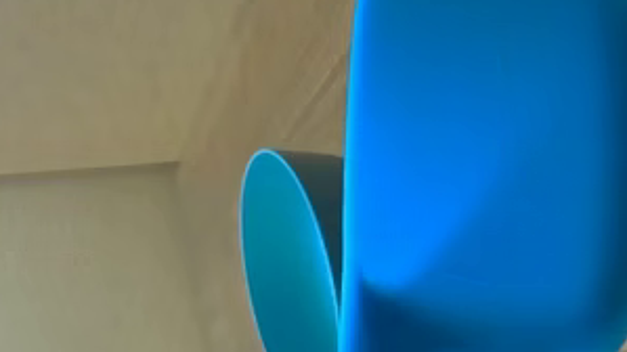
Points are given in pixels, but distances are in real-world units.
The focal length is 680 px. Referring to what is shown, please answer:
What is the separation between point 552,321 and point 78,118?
899mm

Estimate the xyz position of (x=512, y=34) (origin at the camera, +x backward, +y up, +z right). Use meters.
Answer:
(-0.090, 0.018, 0.026)

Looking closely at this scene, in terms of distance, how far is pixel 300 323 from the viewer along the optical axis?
18.53 inches

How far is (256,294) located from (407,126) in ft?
1.335

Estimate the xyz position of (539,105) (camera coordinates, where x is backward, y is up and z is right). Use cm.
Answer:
(-8.7, 0.9, 2.9)

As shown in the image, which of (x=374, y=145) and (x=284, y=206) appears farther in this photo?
(x=284, y=206)

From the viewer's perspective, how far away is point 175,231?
3.884 feet

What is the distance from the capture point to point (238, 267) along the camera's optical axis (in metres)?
0.906

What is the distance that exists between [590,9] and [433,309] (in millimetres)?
46

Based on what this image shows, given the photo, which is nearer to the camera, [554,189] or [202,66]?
[554,189]

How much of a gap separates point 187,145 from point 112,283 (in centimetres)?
26.1

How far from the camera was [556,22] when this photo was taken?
91mm

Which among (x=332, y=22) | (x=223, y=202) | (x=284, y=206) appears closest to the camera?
(x=284, y=206)

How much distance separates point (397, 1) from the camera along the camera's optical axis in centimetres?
9.1

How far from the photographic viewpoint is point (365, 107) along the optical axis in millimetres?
87

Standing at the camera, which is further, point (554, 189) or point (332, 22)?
point (332, 22)

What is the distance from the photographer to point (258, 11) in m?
0.708

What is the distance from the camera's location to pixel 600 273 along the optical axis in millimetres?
85

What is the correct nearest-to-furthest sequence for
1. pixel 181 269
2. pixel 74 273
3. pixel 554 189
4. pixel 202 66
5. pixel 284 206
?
pixel 554 189, pixel 284 206, pixel 202 66, pixel 74 273, pixel 181 269

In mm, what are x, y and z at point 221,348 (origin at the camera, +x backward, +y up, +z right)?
(-1072, -275, -146)

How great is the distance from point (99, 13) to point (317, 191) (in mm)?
443

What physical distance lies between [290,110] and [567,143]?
1.896ft

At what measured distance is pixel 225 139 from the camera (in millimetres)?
885
